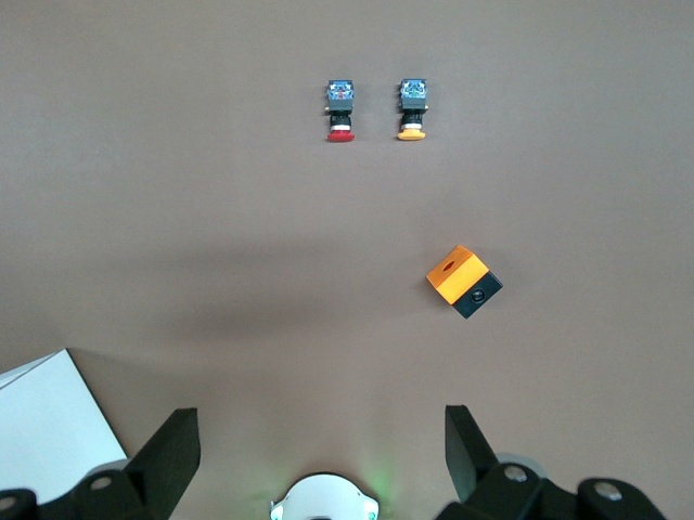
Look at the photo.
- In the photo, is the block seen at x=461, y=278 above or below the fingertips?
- above
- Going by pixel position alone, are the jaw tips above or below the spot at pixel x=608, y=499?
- above
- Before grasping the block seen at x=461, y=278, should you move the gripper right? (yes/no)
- yes
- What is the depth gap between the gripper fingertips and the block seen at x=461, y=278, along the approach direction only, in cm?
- 41.4 centimetres
